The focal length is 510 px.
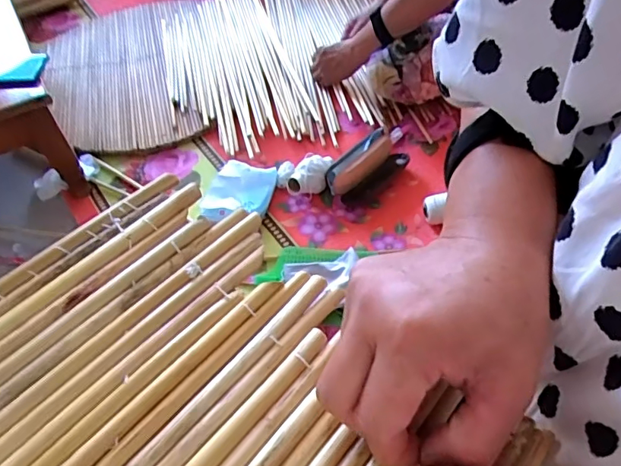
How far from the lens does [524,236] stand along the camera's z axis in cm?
24.0

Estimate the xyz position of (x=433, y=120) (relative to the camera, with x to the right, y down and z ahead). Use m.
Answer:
(0.253, -0.231, 1.046)

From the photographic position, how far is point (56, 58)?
1.158 m

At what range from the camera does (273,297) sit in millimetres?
273

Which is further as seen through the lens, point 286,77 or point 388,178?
point 286,77

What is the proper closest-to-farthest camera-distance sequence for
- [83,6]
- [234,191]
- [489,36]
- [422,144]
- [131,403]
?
1. [131,403]
2. [489,36]
3. [234,191]
4. [422,144]
5. [83,6]

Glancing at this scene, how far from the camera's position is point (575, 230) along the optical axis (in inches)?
8.79

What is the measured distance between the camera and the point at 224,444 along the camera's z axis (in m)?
0.228

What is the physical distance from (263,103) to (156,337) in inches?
32.39

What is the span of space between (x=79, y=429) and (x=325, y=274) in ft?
1.932

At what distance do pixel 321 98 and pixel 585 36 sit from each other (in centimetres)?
93.1

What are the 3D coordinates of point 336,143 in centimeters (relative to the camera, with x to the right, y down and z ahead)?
(5.2, -18.0, 102.1)

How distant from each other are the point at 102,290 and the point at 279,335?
0.308ft

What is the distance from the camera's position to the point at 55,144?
0.834 meters

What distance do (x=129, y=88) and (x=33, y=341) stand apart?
0.988m

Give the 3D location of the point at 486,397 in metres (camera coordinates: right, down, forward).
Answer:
(0.072, 0.068, 0.210)

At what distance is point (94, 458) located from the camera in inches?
8.55

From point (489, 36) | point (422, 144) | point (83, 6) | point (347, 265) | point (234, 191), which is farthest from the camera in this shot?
point (83, 6)

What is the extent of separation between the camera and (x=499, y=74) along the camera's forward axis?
0.261 metres

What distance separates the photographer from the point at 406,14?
0.907 metres

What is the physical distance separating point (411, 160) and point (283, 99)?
288 millimetres

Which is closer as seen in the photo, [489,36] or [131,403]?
[131,403]

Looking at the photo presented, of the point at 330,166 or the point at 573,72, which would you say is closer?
the point at 573,72
